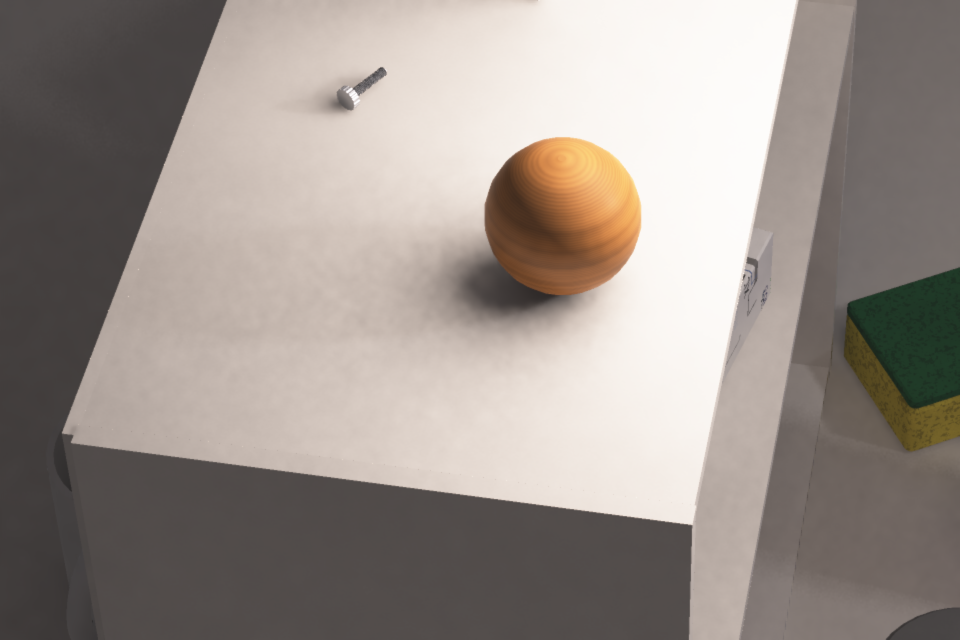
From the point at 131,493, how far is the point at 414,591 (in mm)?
80

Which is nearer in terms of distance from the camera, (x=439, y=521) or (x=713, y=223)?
(x=439, y=521)

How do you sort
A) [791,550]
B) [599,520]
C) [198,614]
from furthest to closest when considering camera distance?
[791,550] > [198,614] > [599,520]

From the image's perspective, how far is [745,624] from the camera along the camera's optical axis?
1.357 meters

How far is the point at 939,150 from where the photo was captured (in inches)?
61.38

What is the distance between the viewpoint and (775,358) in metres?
1.175

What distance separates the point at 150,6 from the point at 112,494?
0.789 m

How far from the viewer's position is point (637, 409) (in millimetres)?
878

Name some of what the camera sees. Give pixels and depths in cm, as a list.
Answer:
- ball [562, 216]: 87.8 cm

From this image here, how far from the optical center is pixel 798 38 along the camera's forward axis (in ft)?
4.243

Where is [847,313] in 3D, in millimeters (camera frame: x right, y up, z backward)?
(160, 3, -1446)

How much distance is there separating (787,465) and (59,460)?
1.015 ft

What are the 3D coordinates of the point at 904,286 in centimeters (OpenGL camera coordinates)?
(18.6, 1.5, -145.0)

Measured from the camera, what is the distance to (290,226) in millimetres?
930

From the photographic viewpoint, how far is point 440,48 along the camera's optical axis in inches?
38.61

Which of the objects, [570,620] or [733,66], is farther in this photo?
[733,66]

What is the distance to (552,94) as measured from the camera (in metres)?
0.965

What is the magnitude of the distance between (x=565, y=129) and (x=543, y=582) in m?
0.146
